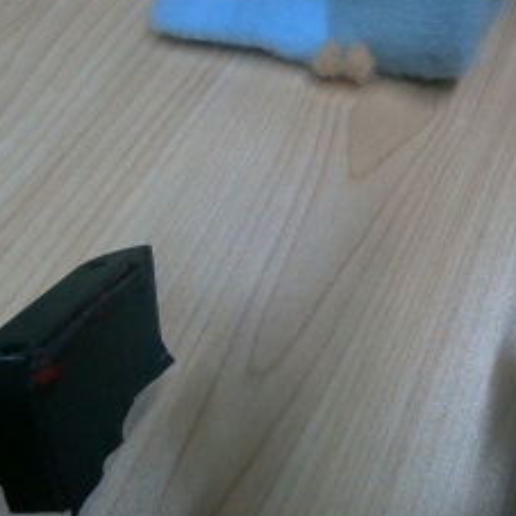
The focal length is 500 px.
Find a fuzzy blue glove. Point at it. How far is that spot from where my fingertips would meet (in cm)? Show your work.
Where the fingertips would meet: at (367, 290), depth ≈ 11.4 cm
Fuzzy blue glove: at (403, 30), depth ≈ 14.0 cm
Ahead = object depth - fingertip depth = 14.0 - 11.4 = 2.6 cm
Right of the fingertips ≈ 1.3 cm
Down from the fingertips ≈ -7.2 cm
Straight-line distance = sqrt(ahead^2 + right^2 + down^2) = sqrt(2.6^2 + 1.3^2 + (-7.2)^2) = 7.8 cm
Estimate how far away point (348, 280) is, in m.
0.118
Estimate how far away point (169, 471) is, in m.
0.097
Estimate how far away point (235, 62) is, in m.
0.158
